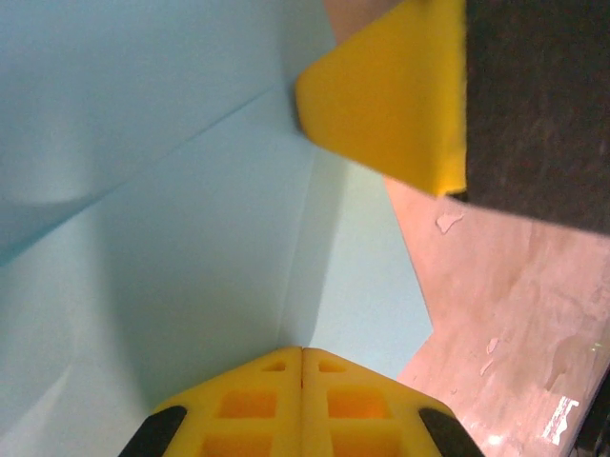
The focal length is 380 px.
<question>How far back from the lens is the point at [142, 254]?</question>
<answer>about 0.069 m</answer>
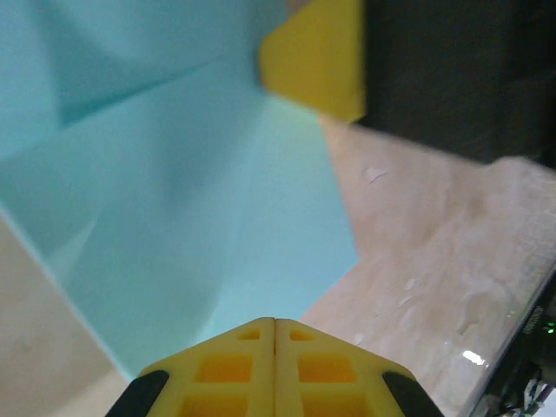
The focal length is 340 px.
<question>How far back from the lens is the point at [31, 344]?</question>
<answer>about 0.080 m</answer>
